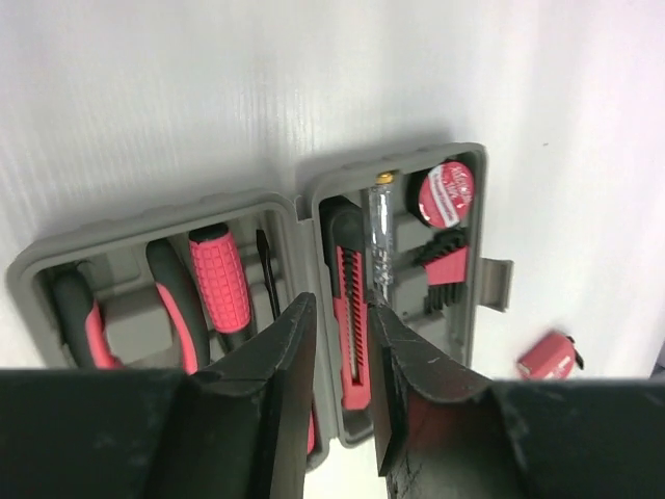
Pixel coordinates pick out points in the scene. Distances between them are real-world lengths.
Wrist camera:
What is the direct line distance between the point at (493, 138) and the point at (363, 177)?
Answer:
roughly 0.116 metres
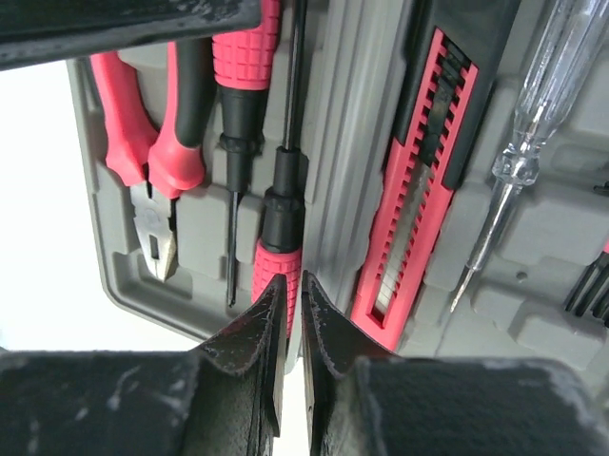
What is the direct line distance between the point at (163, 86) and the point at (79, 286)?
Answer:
roughly 0.176 metres
